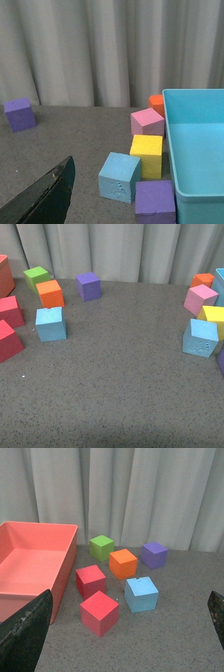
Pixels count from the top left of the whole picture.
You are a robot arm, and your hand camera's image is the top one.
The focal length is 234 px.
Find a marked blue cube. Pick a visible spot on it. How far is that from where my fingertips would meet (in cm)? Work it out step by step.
Where the fingertips would meet: pixel (164, 162), depth ≈ 10.0 cm
Marked blue cube: pixel (120, 176), depth ≈ 39.4 cm
Forward = object depth - fingertip depth = 39.4 - 10.0 = 29.4 cm
Right of the fingertips ≈ -5.2 cm
Down from the fingertips ≈ 8.9 cm
Distance = √(forward² + right² + down²) = √(29.4² + (-5.2)² + 8.9²) = 31.2 cm
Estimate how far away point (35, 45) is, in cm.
65.7
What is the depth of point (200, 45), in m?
0.64
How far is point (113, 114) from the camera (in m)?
0.68
